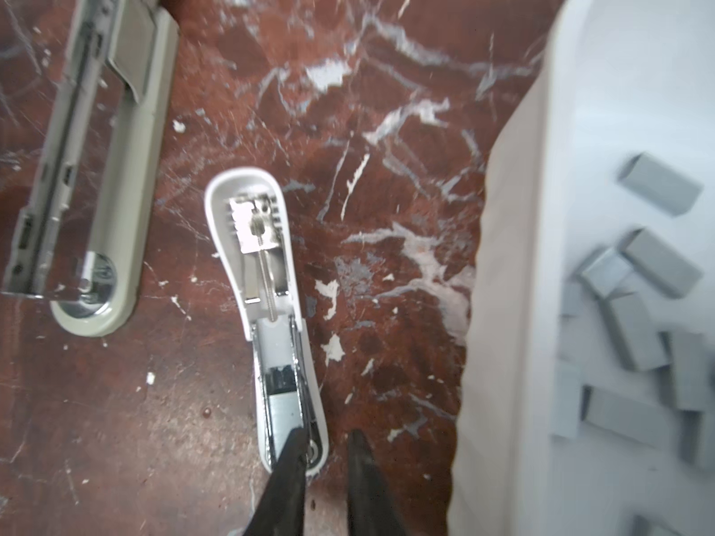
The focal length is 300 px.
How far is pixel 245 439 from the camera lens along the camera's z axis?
4.89 inches

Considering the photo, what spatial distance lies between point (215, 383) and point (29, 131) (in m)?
0.158

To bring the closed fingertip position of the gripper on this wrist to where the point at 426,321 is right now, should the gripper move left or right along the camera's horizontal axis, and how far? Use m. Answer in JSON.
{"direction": "right", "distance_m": 0.042}

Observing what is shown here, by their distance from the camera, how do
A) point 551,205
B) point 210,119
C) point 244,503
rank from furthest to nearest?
point 210,119
point 244,503
point 551,205

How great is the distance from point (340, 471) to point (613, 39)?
0.182 m

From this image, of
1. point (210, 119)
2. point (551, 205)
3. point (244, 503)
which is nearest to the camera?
point (551, 205)

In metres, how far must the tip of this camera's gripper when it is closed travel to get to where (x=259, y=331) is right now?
0.044

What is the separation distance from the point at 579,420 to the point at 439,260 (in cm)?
7.9

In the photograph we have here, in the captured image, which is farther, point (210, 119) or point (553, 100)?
point (210, 119)

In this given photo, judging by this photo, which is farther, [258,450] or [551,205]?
[258,450]

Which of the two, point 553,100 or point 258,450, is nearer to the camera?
point 553,100

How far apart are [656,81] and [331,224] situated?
5.23 inches

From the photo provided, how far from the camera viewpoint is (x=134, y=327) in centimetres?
12.8

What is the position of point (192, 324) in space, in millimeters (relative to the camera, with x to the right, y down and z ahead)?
(-76, 24, 129)

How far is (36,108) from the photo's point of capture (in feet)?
0.458

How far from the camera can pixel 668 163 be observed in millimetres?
146

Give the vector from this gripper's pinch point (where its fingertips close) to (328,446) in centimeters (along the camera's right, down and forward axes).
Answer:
(0.0, 1.9, 3.3)

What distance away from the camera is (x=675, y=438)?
13.1cm

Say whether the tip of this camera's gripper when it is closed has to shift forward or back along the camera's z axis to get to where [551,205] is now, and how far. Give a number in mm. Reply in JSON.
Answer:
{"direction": "back", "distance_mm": 18}

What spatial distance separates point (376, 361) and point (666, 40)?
147 mm

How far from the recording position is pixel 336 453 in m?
0.126

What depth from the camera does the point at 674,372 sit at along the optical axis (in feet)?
0.430

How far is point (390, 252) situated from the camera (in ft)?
0.457

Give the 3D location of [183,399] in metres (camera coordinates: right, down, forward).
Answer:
(-0.077, 0.055, 0.125)

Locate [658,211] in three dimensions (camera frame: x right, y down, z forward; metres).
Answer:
(0.124, -0.022, 0.143)

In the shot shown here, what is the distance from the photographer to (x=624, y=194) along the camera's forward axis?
14.3 cm

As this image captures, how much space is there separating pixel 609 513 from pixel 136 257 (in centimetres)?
21.8
